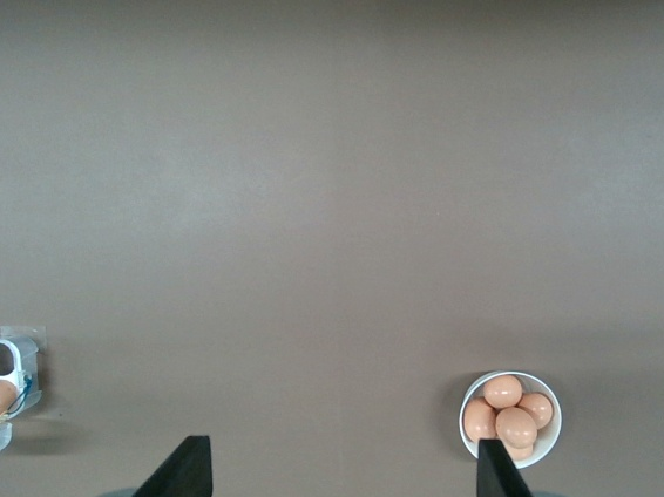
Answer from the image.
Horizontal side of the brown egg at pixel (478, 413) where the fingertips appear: left
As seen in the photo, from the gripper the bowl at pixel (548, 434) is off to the right.
